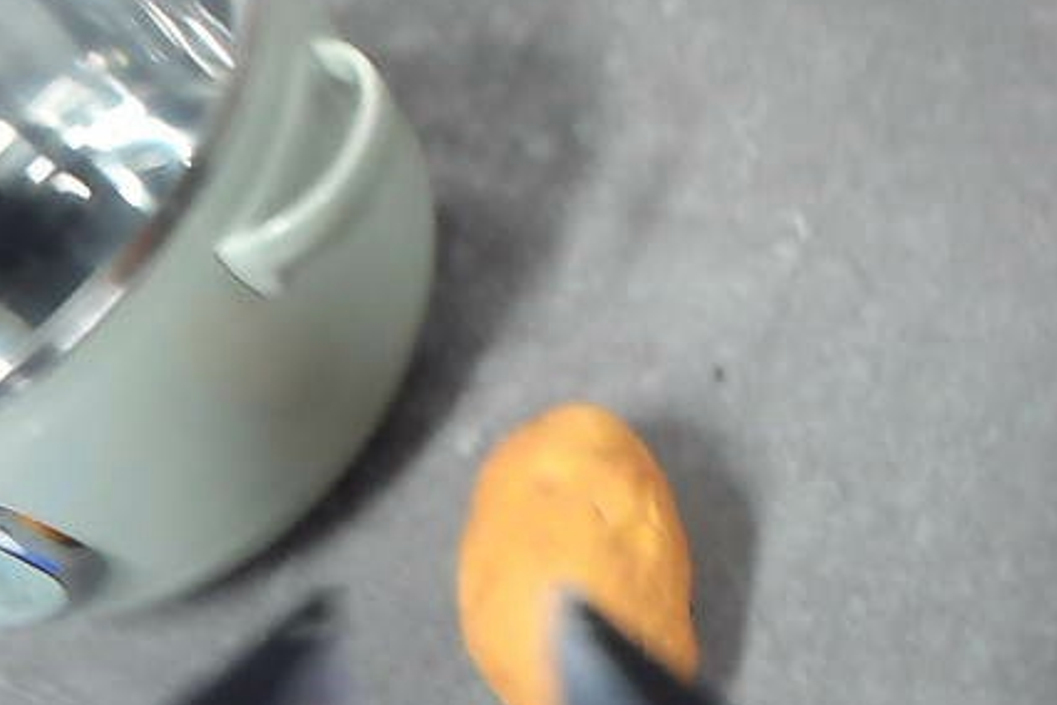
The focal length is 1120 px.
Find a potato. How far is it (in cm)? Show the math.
Location: (579, 547)
Endpoints: (460, 613), (678, 517)
Apparent size = √((678 − 460)² + (613 − 517)²) = 238 px
Physical size ≈ 6.5 cm
Depth = focal length × physical size ÷ apparent size = 1120 × 6.5 ÷ 238 = 30.6 cm
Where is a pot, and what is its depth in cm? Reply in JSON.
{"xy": [234, 405], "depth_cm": 32.5}
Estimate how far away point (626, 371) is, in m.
0.37
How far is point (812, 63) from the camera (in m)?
0.39
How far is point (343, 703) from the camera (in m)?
0.36
